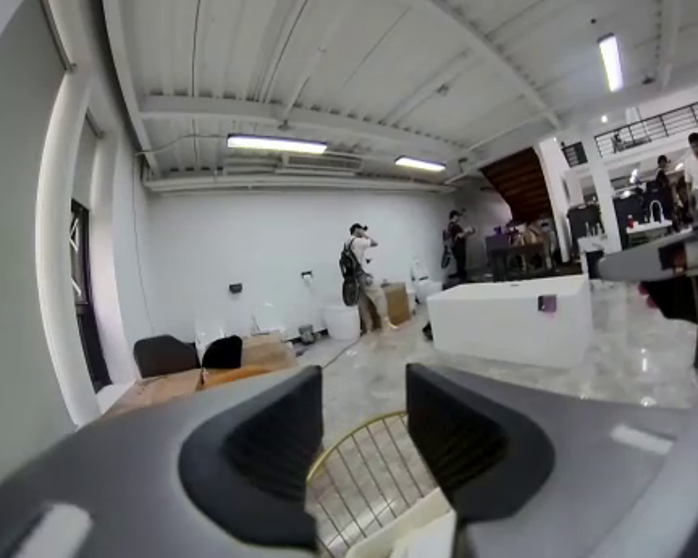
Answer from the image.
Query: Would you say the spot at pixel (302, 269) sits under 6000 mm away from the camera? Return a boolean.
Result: True
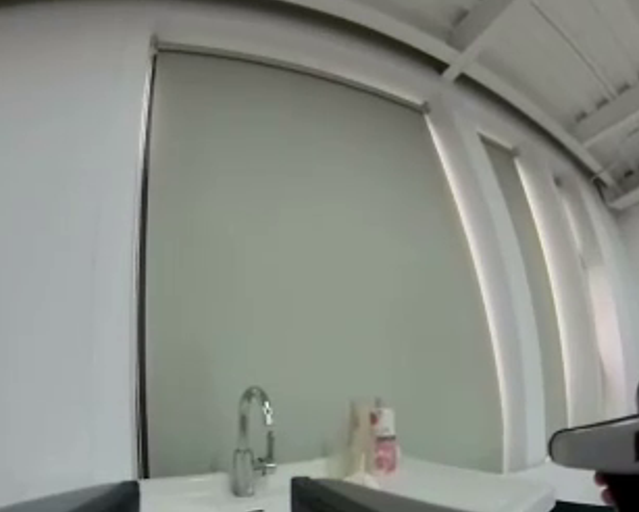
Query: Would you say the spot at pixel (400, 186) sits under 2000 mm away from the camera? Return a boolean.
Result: True
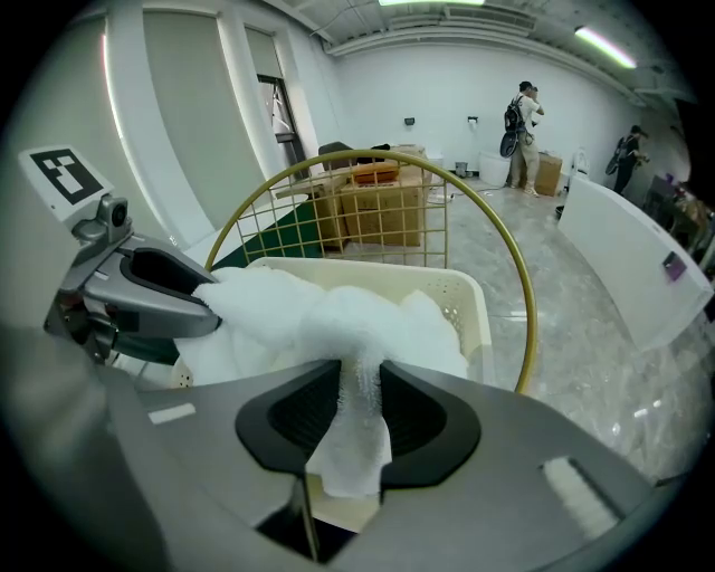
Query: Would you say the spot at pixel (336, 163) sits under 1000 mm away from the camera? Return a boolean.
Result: False
